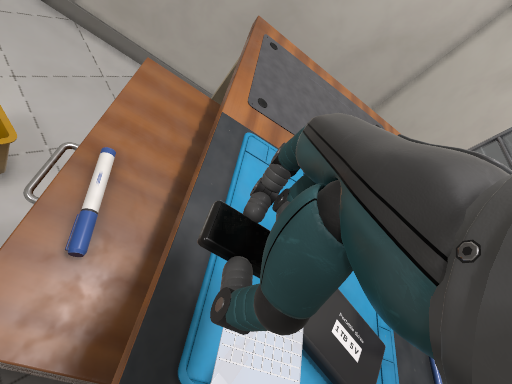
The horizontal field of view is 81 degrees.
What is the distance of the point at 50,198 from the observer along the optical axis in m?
0.321

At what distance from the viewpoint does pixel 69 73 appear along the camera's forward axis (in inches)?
45.20

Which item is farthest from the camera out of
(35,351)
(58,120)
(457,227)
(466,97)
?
(58,120)

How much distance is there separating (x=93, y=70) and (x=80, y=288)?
119.6 centimetres

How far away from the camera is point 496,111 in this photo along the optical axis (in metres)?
0.852

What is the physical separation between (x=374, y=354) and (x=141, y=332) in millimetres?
248

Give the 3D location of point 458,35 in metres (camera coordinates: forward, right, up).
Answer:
(1.081, 0.737, 0.570)

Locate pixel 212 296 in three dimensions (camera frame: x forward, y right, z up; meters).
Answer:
(0.265, -0.039, -0.093)

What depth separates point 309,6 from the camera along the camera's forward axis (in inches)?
42.79

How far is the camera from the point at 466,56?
104.6 cm

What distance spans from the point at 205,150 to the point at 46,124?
94.7 cm

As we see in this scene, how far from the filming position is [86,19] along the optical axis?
1.250 m

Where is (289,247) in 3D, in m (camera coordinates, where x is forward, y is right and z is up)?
(0.093, 0.011, -0.017)

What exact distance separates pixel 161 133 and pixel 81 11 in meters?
1.176

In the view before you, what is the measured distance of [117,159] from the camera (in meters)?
0.386

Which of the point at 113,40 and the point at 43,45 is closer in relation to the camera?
the point at 43,45

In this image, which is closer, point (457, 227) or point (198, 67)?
point (457, 227)

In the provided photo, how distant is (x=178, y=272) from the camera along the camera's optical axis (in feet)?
0.854

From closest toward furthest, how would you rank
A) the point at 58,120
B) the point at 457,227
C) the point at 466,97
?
the point at 457,227 → the point at 466,97 → the point at 58,120

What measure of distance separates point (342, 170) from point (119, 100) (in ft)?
1.391

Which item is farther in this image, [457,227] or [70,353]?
[70,353]

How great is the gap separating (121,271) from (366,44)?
1208mm

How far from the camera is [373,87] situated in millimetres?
1290
